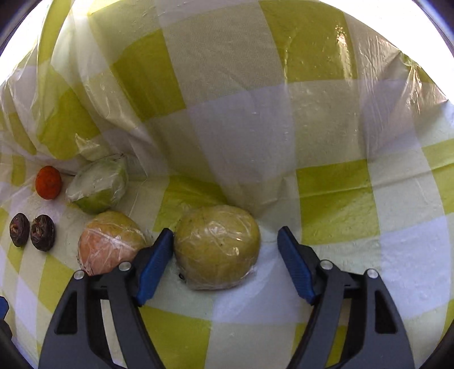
Q: To pick up the pale fruit located at x=216, y=247, how wide is it across?
A: 2.0 inches.
